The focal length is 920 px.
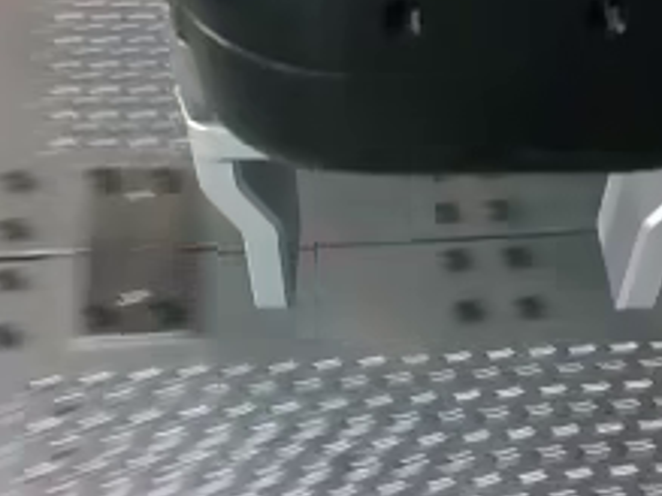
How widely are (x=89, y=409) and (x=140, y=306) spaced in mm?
51

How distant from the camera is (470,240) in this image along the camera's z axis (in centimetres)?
45.8

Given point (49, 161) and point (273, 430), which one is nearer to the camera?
point (273, 430)

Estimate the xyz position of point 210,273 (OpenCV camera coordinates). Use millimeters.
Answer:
(-57, 12, 439)

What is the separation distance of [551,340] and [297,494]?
0.455 ft

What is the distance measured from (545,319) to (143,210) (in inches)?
7.93

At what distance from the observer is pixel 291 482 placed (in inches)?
14.94

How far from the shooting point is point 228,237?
0.450 metres

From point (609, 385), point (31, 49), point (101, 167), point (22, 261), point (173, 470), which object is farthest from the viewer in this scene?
point (31, 49)

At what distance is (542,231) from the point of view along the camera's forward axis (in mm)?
463

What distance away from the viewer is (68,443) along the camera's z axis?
0.386 metres

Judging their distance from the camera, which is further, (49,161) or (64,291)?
(49,161)

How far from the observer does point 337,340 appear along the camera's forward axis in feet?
1.379

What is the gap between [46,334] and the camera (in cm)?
41.6

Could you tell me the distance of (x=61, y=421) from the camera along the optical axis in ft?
1.285

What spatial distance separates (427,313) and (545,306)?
0.058 m

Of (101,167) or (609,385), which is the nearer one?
(609,385)

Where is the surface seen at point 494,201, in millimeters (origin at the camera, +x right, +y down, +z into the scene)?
(85, -24, 474)

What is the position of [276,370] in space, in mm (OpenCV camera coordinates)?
(-24, 54, 410)

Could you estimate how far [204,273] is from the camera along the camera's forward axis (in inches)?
17.28

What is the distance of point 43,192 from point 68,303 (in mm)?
68

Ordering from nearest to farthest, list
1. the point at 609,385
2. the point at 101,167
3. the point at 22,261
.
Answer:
the point at 609,385, the point at 22,261, the point at 101,167

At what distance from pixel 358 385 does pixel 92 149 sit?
19.0 centimetres
